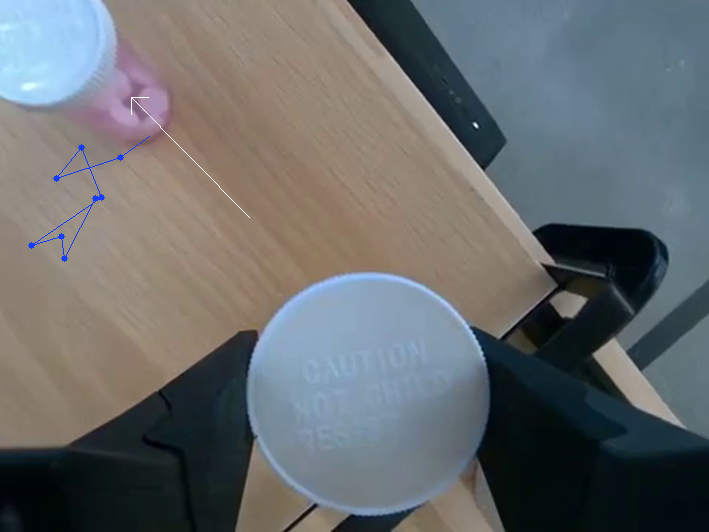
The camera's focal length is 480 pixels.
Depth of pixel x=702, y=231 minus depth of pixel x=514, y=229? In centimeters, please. Pixel x=702, y=231 sits 109.5 cm further back.
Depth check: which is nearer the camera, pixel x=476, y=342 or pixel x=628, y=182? It looks like pixel x=476, y=342 is nearer.
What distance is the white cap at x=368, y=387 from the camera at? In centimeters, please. 8.9 cm from the camera.
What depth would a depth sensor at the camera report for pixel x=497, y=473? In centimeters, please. 8.9 cm or so.
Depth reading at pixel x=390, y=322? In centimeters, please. The depth is 9.1 cm.
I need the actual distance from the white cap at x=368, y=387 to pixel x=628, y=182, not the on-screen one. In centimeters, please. About 132.8 cm, straight-line.
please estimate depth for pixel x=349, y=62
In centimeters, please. Around 15.0 cm.
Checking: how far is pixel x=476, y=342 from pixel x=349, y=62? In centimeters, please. Roughly 10.0 cm in a straight line.
